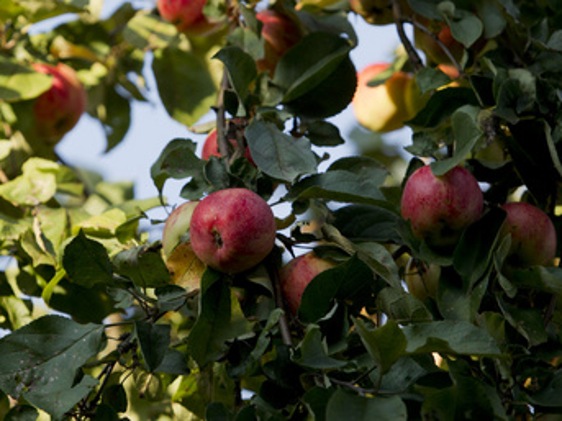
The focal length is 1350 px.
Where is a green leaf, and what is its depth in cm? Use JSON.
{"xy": [449, 339], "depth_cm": 97.6}
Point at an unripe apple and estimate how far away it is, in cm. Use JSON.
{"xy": [441, 205], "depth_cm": 112.5}
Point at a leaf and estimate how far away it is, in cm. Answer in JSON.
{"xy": [215, 318], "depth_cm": 104.9}
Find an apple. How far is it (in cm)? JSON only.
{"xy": [231, 230], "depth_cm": 105.8}
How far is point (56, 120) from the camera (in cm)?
166.8
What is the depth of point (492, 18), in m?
1.288
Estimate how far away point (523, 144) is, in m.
1.199
